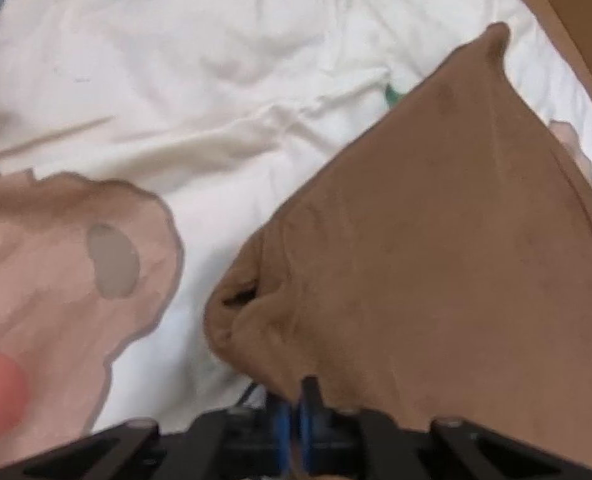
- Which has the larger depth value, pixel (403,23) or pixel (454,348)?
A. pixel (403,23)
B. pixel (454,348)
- A
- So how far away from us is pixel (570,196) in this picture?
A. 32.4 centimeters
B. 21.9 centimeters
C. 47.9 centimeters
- A
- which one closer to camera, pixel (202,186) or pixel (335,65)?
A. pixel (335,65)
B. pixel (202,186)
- B
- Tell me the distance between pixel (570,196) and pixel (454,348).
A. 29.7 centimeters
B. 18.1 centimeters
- B
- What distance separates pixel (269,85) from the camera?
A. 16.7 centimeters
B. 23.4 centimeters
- B
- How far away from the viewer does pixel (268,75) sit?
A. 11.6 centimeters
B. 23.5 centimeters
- B
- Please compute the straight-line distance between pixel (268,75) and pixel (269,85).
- 0.6 centimeters
